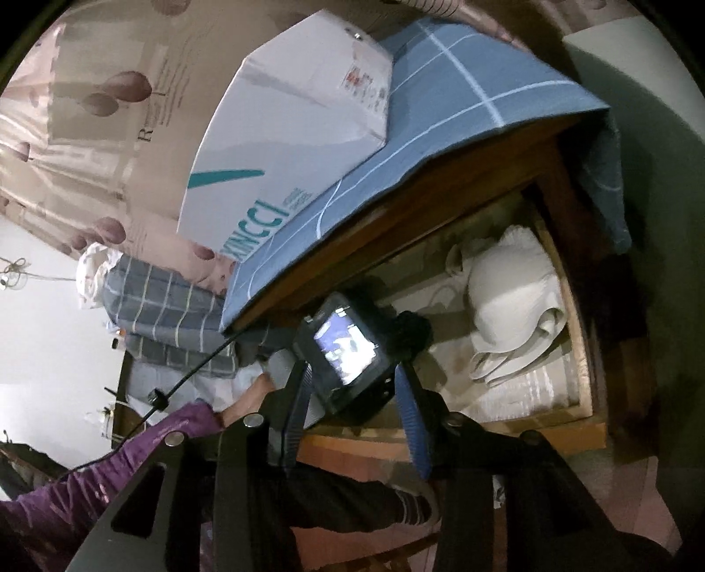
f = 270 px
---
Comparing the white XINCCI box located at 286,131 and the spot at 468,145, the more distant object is the white XINCCI box located at 286,131.
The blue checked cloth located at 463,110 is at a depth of 10 centimetres.
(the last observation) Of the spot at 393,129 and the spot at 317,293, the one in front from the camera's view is the spot at 393,129.
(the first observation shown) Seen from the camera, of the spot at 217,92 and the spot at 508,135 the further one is the spot at 217,92.
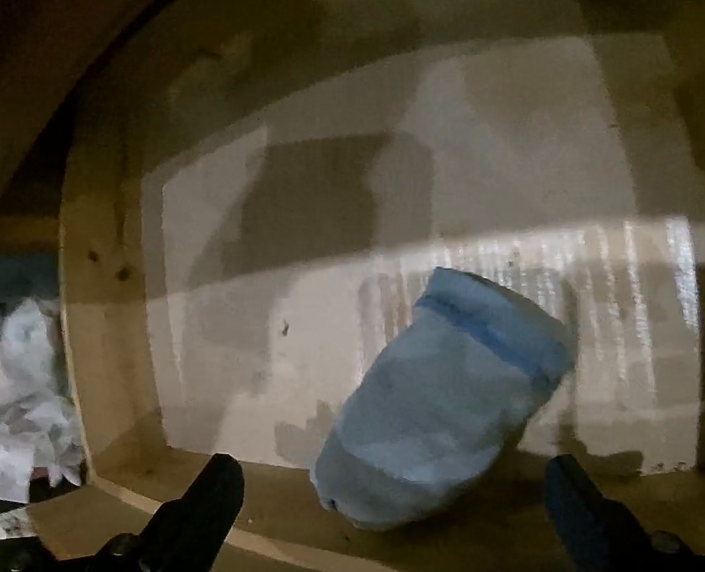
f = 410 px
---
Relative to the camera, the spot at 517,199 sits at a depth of 16 centimetres.
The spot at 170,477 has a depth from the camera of 21 centimetres.
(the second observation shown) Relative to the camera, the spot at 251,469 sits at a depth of 20 centimetres.
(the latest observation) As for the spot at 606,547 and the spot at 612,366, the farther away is the spot at 612,366.
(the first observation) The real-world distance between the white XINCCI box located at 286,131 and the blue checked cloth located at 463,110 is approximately 12 centimetres.
